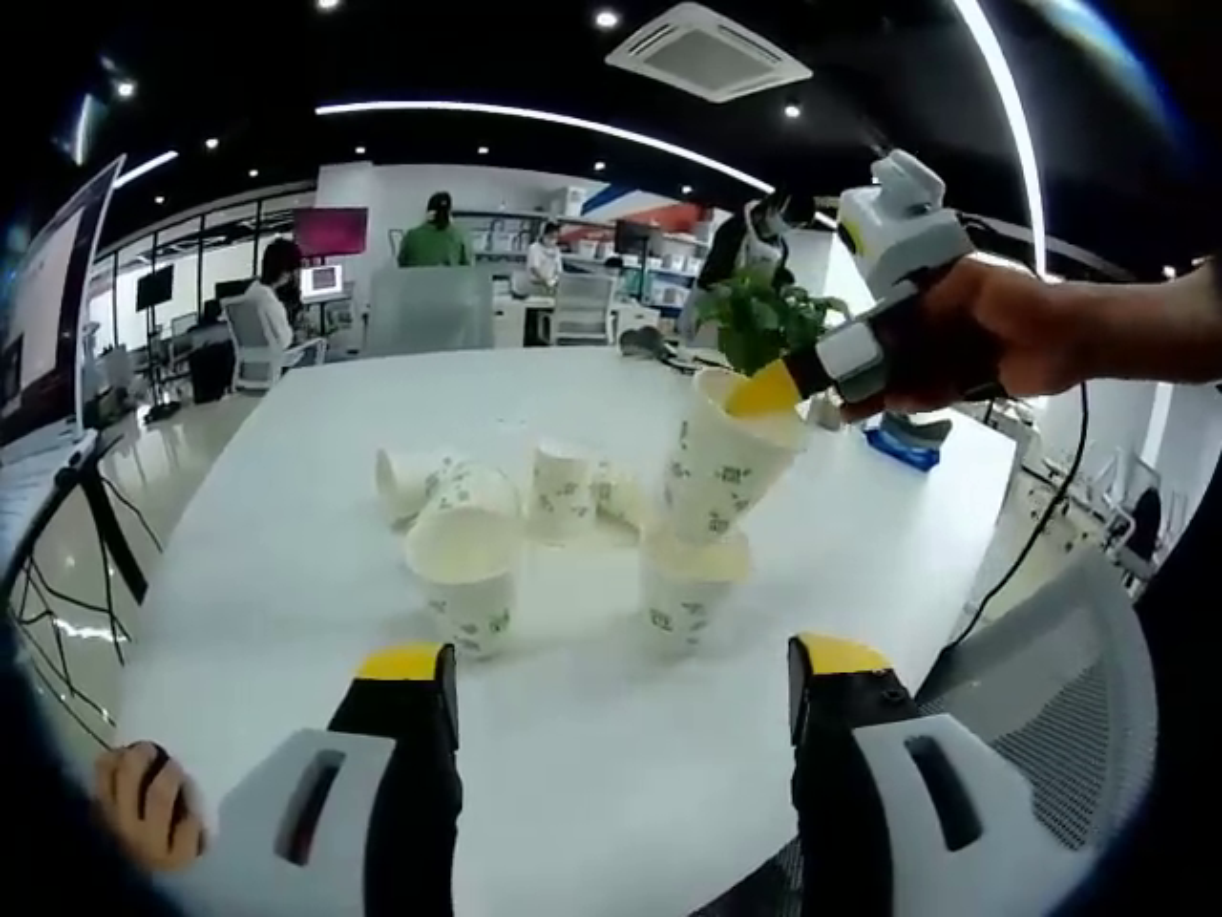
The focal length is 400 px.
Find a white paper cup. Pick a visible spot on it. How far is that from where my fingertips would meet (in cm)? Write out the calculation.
Where the fingertips would meet: at (614, 614), depth ≈ 12.4 cm
White paper cup: at (562, 488), depth ≈ 34.8 cm
Forward = object depth - fingertip depth = 34.8 - 12.4 = 22.4 cm
Right of the fingertips ≈ -5.0 cm
Down from the fingertips ≈ -2.5 cm
Total distance = sqrt(forward^2 + right^2 + down^2) = sqrt(22.4^2 + (-5.0)^2 + (-2.5)^2) = 23.1 cm
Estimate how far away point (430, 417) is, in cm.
60.3
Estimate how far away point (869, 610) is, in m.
0.307
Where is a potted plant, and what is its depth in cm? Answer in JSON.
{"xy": [766, 323], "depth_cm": 75.5}
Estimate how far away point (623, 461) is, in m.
0.536
